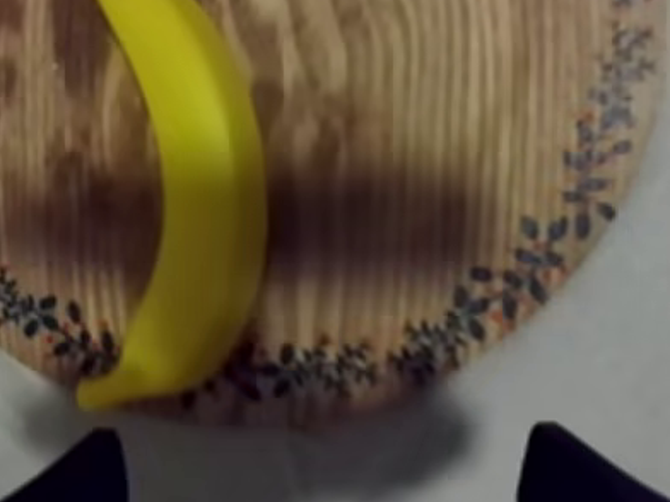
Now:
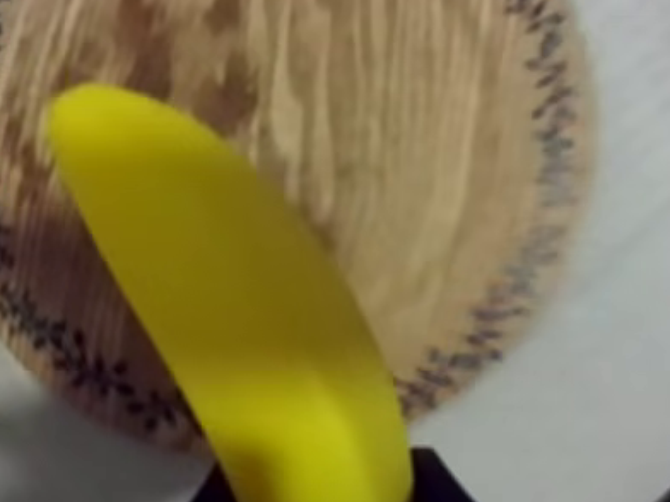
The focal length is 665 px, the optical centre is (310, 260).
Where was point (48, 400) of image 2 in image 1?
[62, 397]
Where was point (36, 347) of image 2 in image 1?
[29, 335]
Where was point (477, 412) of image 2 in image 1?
[599, 292]
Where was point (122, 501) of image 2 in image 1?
[181, 498]
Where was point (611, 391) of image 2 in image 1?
out of view
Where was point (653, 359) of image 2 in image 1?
out of view
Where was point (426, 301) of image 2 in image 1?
[500, 158]
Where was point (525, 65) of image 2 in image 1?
out of view
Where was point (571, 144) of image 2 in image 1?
out of view
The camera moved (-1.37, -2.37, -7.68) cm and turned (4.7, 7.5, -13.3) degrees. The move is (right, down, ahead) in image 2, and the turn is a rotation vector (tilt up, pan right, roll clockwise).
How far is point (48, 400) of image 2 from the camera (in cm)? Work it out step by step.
Match in image 1: (62, 397)
Lens distortion: too large to triangulate
Depth by eye ≈ 31.3 cm
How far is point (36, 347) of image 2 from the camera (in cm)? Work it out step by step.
Match in image 1: (29, 335)
Lens distortion: too large to triangulate
Depth by eye ≈ 30.3 cm
